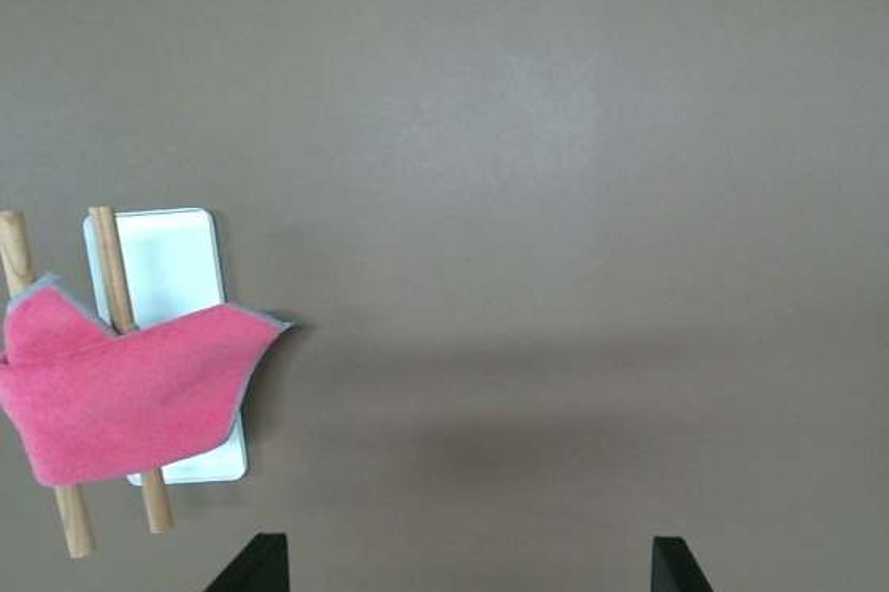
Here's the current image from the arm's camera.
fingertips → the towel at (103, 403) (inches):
15
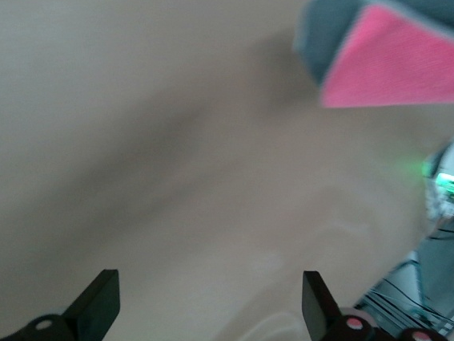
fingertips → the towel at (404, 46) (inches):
11
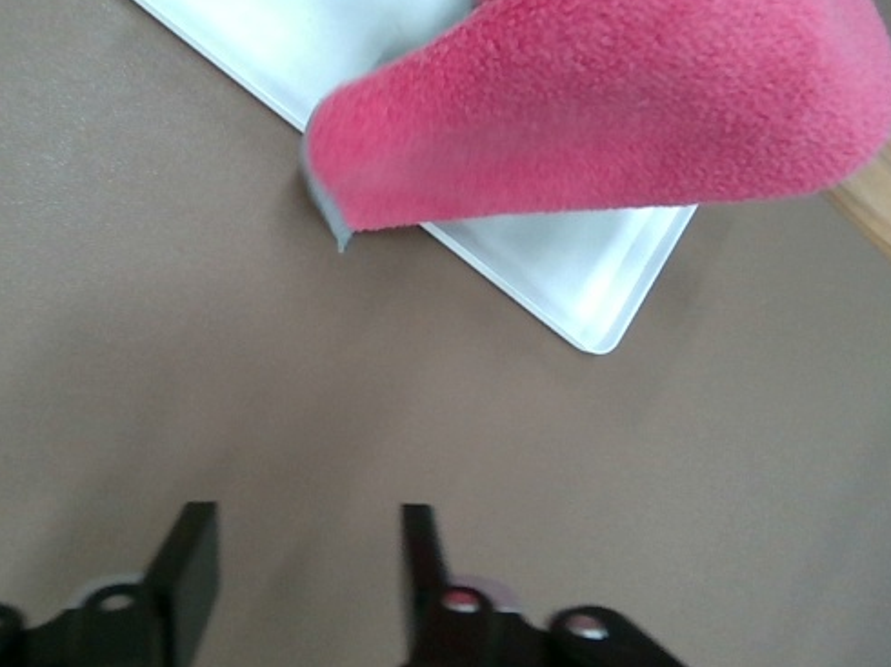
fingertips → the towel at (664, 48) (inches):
5
